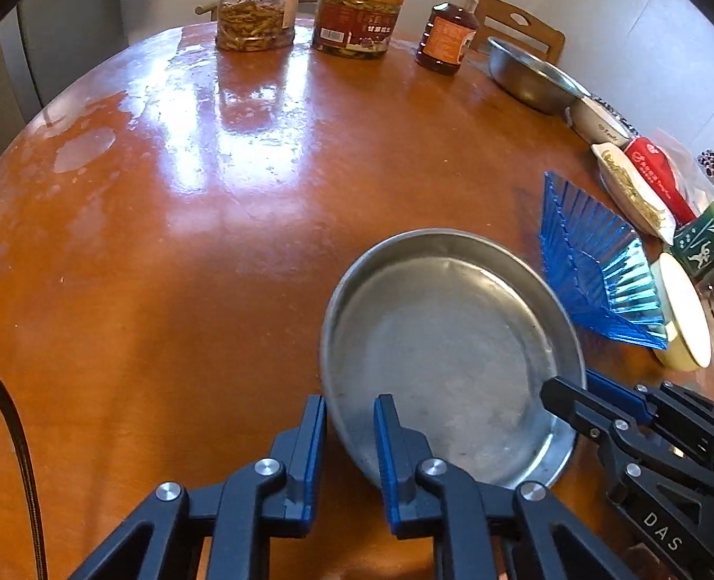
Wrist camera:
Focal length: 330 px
Answer this for the image: the spot at pixel <449, 288> closer to the camera than the spot at pixel <565, 531>?
no
The spot at pixel <156, 86> or the spot at pixel <457, 504>: which one is farther away from the camera? Answer in a sentence.
Between the spot at pixel <457, 504> and the spot at pixel <156, 86>, the one that lies farther from the camera is the spot at pixel <156, 86>.
what is distance of the spot at pixel <107, 184> to the camera
Answer in a sentence.
The camera is separated from the spot at pixel <107, 184> by 163 mm.
